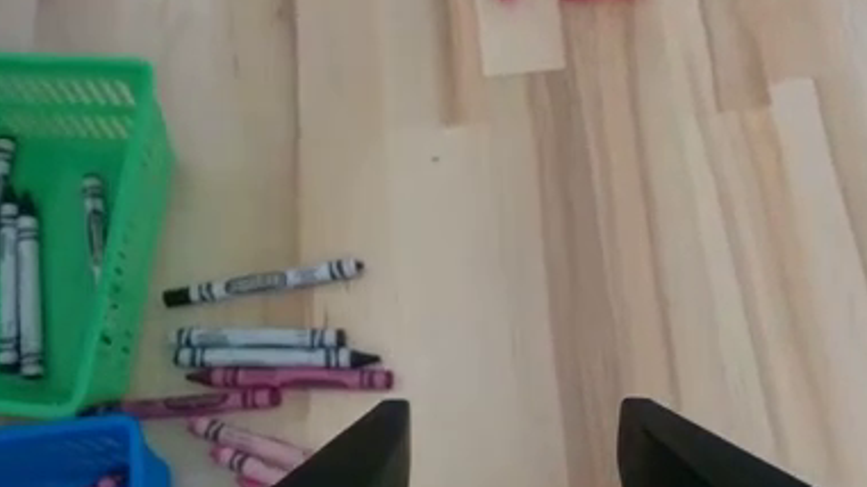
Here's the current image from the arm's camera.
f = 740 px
Query: In photo terms, if a rope tied to the maroon crayon at pixel (217, 376) is pulled rightwards, does the maroon crayon at pixel (217, 376) move away from the centre or toward the centre?
Result: Toward the centre.
Query: After a horizontal flip of this photo, the pink crayon at pixel (212, 428) would be on which side of the gripper: right or left?
Result: Right.
